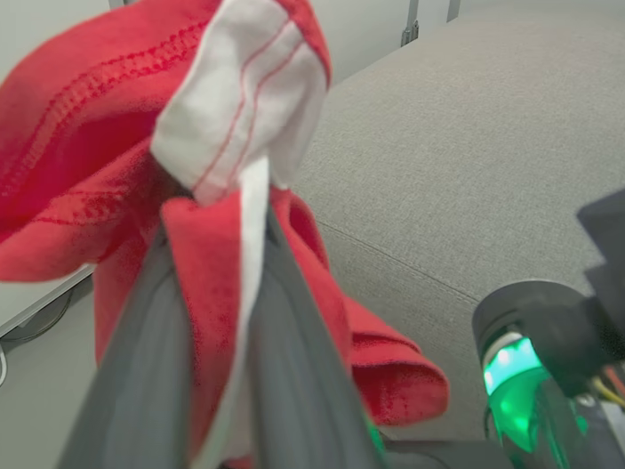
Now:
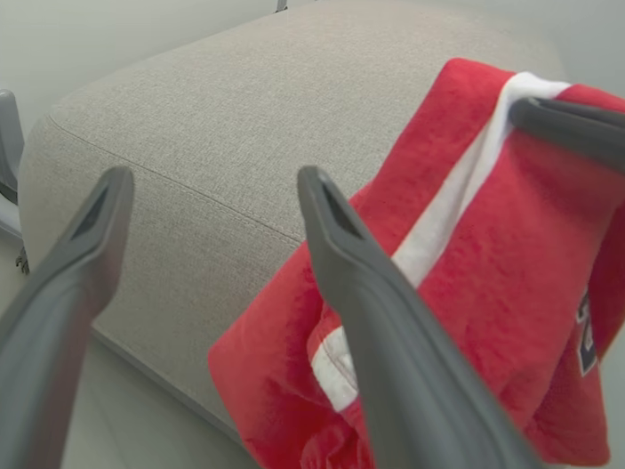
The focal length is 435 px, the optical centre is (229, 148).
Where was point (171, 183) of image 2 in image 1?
[342, 236]
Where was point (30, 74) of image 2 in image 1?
hidden
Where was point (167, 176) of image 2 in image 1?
[338, 230]
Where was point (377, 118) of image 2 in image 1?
[533, 171]
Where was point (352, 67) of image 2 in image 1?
[502, 111]
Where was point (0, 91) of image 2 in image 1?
hidden
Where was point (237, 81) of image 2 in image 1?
[389, 134]
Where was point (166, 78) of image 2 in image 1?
[323, 134]
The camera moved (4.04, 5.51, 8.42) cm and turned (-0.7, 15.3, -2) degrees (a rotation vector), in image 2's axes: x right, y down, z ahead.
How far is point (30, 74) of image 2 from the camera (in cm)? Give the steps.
In image 1: hidden, so can't triangulate
Estimated depth ≈ 73.9 cm
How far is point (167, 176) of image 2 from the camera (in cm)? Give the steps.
In image 1: (338, 230)
Lens distortion: small
With the camera's turn undone = (338, 230) rotated by (0.7, -15.3, 2) degrees = (217, 224)
Disparity in x = 217 - 167 = 50 px
Pixels from centre = 217 - 229 = -12 px
Depth = (focal length * move right - pixels from centre * move ahead) / disparity = (435 * 4.04 - (-12) * 8.42) / 50 = (1757.4 - (-101.04)) / 50 = 1858.44 / 50 = 37.2 cm
